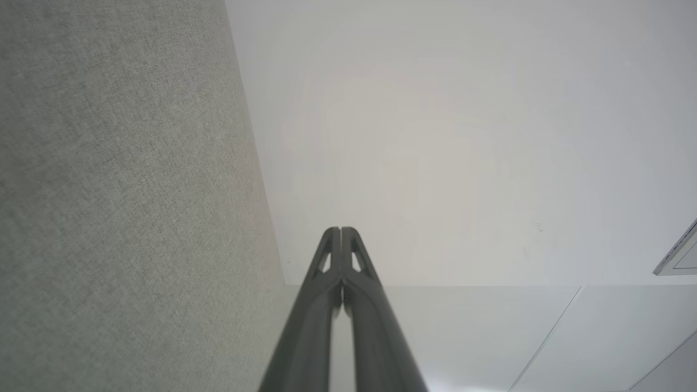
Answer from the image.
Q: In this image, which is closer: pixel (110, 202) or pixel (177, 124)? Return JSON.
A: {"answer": "pixel (110, 202)"}
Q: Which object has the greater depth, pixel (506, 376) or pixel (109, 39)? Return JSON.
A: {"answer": "pixel (506, 376)"}
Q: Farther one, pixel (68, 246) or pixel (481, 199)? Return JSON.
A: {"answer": "pixel (481, 199)"}
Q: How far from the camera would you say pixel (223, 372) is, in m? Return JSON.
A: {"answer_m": 0.26}
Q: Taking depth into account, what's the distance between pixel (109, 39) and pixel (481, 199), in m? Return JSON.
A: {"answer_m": 0.62}
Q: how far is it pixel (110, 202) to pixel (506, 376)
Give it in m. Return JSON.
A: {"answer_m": 1.31}
